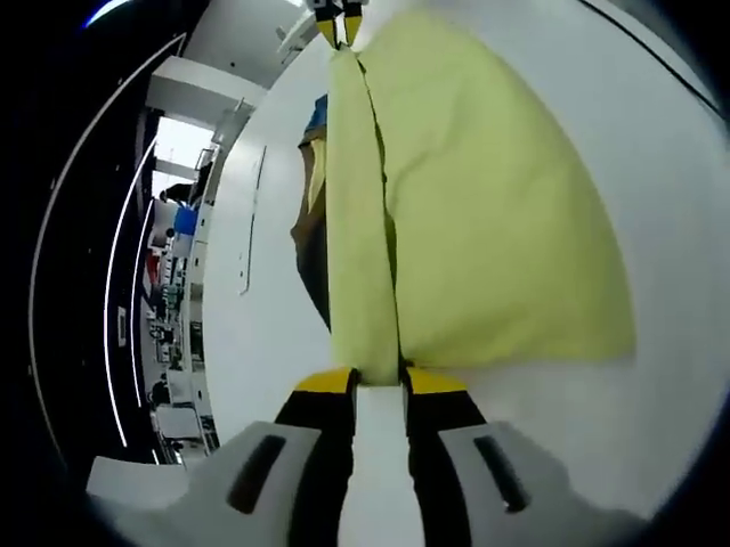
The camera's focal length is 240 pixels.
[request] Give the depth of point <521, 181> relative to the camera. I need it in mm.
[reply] 86 mm
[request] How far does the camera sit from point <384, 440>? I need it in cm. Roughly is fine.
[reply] 12 cm
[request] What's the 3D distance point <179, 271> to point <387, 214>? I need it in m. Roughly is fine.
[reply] 6.51 m
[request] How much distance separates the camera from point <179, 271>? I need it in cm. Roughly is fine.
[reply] 445 cm
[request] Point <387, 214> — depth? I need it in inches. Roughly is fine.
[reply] 5 in
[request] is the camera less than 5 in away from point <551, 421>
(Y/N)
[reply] Y
